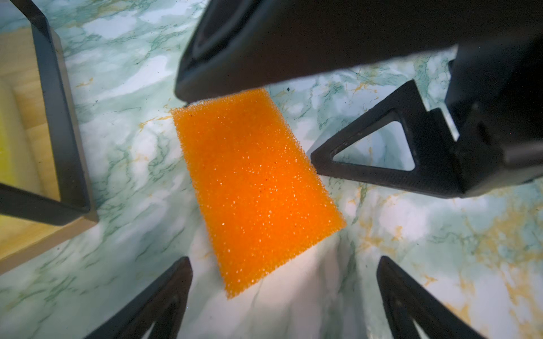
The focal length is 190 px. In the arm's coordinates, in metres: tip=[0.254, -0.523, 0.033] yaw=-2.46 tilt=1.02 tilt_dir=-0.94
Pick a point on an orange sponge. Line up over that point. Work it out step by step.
Orange sponge: pixel (270, 212)
Where the gripper would land: (282, 267)
Gap right in the picture ≈ -0.006 m
Gap up in the picture ≈ 0.024 m
Picture right, in the arm's axes = (cos(yaw), sin(yaw)) = (cos(-2.46), sin(-2.46)) = (-0.777, -0.630)
Picture up, in the arm's axes = (-sin(yaw), cos(yaw)) = (0.630, -0.777)
Move = gap right * picture right + gap up * picture up = -0.006 * (-0.777, -0.630) + 0.024 * (0.630, -0.777) = (0.020, -0.015) m
Target = tip + move = (0.254, -0.523) + (0.020, -0.015) = (0.274, -0.538) m
Distance to move = sqrt(0.020^2 + (-0.015)^2) = 0.025 m
Lined up already (within 0.02 m)? 0.025 >= 0.02, so no
